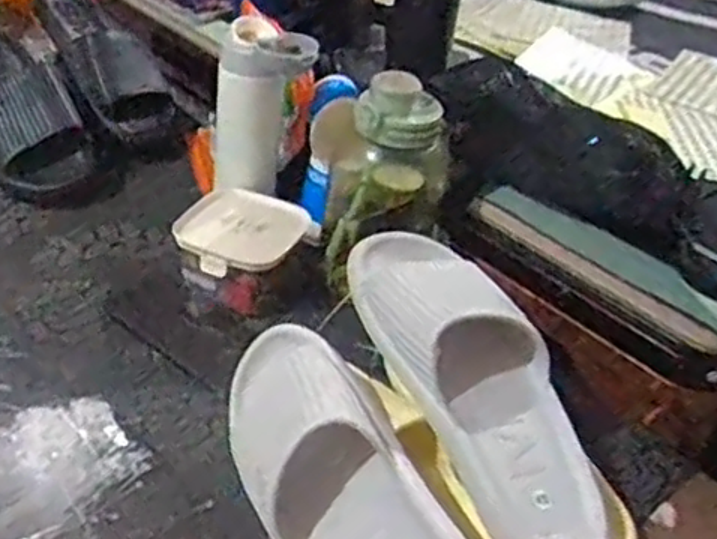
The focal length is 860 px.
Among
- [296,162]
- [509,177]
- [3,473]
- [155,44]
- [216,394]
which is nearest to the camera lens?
[3,473]

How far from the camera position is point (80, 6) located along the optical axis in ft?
3.478

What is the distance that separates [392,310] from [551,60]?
0.638 m

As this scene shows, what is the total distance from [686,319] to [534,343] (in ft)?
0.463

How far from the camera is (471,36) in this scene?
1.101 m

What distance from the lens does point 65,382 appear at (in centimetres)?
69.4

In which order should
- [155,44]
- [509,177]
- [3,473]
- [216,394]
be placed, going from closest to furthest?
[3,473], [216,394], [509,177], [155,44]

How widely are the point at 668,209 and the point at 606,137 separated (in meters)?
0.081

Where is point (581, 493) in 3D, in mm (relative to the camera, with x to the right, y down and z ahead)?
(148, 148, 612)

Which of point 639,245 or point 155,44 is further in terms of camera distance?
point 155,44

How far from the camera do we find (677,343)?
0.712 metres

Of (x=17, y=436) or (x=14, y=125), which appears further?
(x=14, y=125)

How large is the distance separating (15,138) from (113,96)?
0.134 metres

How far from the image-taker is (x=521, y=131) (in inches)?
31.71

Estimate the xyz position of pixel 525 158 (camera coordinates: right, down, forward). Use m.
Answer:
(0.153, -0.103, 0.804)

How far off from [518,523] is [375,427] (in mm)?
106

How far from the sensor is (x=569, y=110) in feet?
2.593

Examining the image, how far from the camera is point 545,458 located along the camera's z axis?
2.017 ft

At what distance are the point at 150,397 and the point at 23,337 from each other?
134mm

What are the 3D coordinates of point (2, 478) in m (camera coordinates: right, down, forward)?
(-0.249, 0.146, 0.597)

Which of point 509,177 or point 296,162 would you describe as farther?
point 296,162

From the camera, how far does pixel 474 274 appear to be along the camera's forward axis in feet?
2.245

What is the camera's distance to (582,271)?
755 mm
